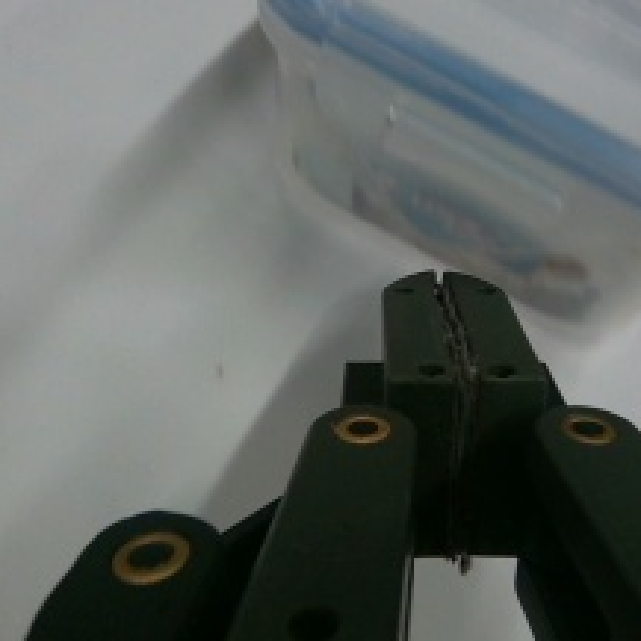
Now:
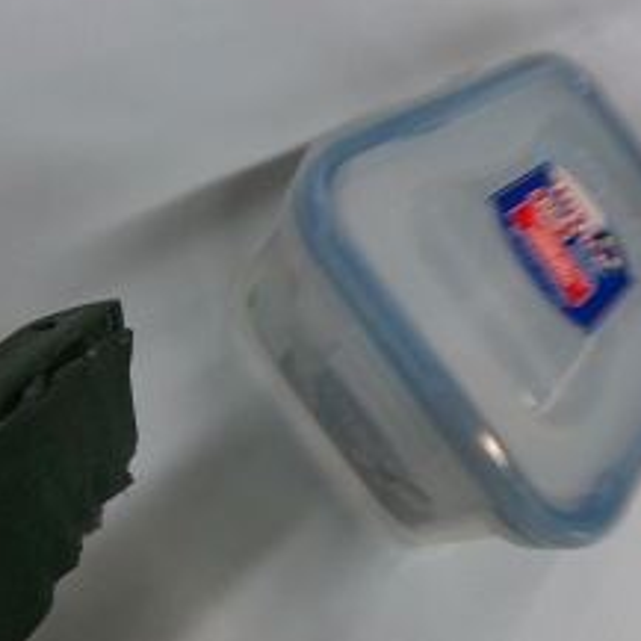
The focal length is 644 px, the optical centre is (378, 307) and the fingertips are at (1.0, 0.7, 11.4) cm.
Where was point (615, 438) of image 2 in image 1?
out of view
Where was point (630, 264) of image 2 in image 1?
out of view
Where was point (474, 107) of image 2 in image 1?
out of view
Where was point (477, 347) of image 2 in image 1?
[567, 59]
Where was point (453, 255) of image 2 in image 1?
out of view
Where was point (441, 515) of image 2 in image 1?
[606, 284]
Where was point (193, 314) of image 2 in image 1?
[243, 202]
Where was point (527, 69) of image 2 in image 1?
out of view
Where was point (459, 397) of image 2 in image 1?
[564, 116]
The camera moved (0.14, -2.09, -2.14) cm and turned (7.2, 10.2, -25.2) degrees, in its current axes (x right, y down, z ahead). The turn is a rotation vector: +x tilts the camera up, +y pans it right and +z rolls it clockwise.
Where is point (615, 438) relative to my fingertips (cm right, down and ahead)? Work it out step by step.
In image 1: out of view, so can't triangulate
Depth: about 13.0 cm
Right of the camera = (x - centre x) * depth / focal length = (615 - 378) * 13.0 / 644 = 4.8 cm
Down from the camera = (y - centre y) * depth / focal length = (438 - 307) * 13.0 / 644 = 2.6 cm
From the fingertips = (right, down, depth) - fingertips = (4.8, 2.6, 13.0) - (1.0, 0.7, 11.4) = (3.8, 1.9, 1.6) cm
Between the fingers? no
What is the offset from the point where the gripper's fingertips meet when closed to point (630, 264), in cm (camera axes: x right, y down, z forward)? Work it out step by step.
In image 1: out of view, so can't triangulate
Depth: about 15.7 cm
Right of the camera = (x - centre x) * depth / focal length = (630 - 378) * 15.7 / 644 = 6.1 cm
Down from the camera = (y - centre y) * depth / focal length = (264 - 307) * 15.7 / 644 = -1.0 cm
From the fingertips = (right, down, depth) - fingertips = (6.1, -1.0, 15.7) - (1.0, 0.7, 11.4) = (5.1, -1.7, 4.3) cm
Between the fingers? no
